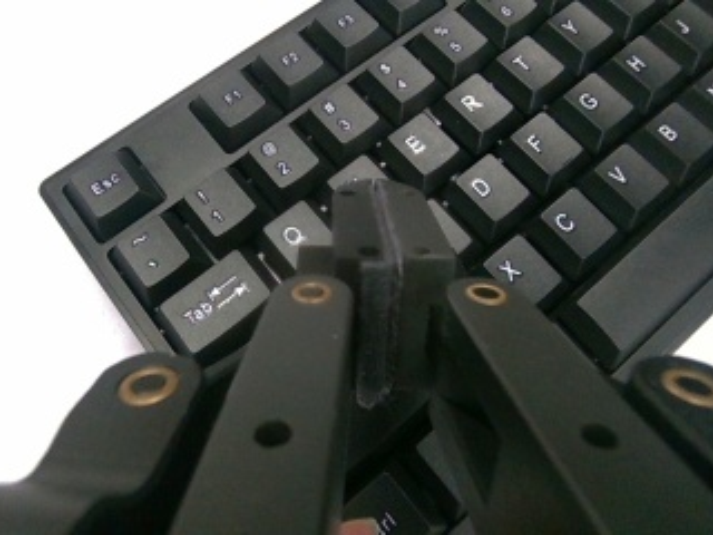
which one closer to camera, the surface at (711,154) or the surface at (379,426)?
The surface at (379,426).
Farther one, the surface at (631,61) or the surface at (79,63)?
The surface at (79,63).
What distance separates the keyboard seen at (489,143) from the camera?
12.2 centimeters.
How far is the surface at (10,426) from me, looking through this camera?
11.3 centimeters.
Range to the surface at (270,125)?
12.3 centimeters.
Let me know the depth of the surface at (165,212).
11.3 centimeters.
